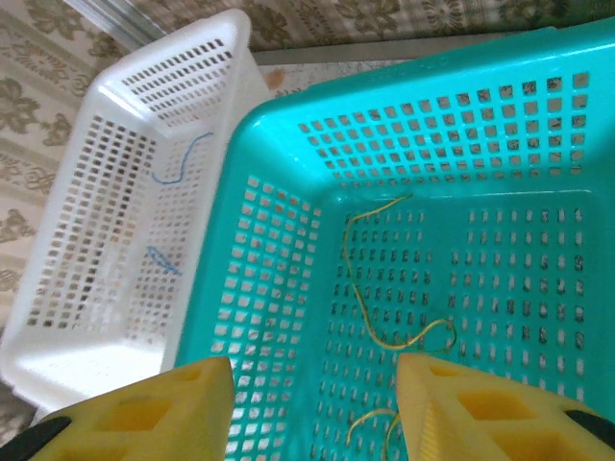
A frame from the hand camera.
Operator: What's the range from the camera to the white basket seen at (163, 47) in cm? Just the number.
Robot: 37.9
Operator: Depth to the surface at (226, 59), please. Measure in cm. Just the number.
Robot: 37.1
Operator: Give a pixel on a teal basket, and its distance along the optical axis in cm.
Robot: (404, 77), 20.6 cm
